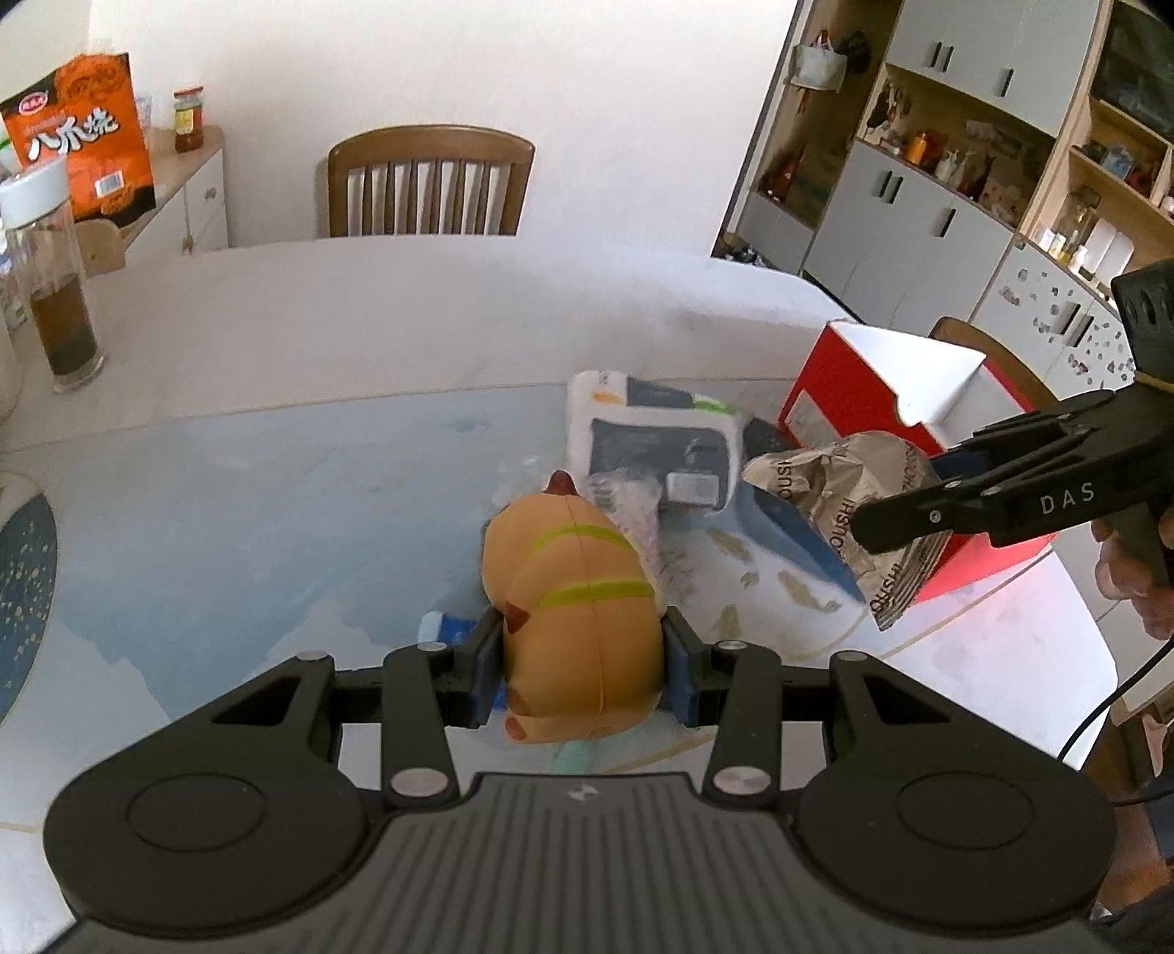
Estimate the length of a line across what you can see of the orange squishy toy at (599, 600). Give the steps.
Actual size: about 3.7 cm
Endpoints: (503, 616), (654, 592)
Size in pixels = sqrt((654 - 503)^2 + (616 - 592)^2) = 153 px
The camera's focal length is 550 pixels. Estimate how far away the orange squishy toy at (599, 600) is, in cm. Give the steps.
Distance = focal length * actual size / size in pixels = 550 * 3.7 / 153 = 13.3 cm
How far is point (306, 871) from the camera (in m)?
0.04
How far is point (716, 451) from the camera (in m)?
0.34
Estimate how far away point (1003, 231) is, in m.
1.49
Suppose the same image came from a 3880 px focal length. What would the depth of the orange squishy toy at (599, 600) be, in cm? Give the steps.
Distance = focal length * actual size / size in pixels = 3880 * 3.7 / 153 = 93.8 cm
